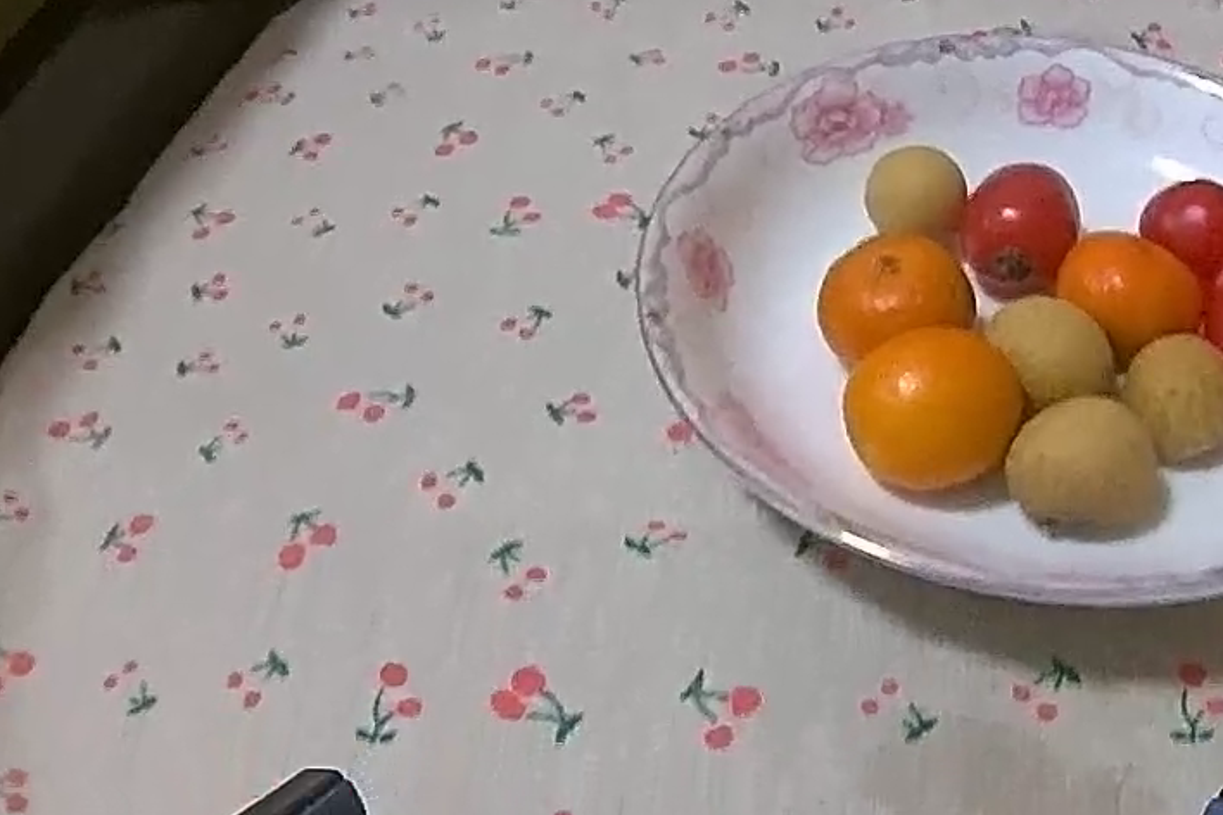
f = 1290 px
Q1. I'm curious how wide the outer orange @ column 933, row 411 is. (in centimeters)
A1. Around 3.6 cm

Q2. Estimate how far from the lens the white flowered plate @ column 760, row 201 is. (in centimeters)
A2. Around 31.5 cm

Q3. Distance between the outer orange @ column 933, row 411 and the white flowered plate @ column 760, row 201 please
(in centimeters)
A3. Around 9.1 cm

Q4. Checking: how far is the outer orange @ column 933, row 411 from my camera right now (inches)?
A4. Around 10.0 in

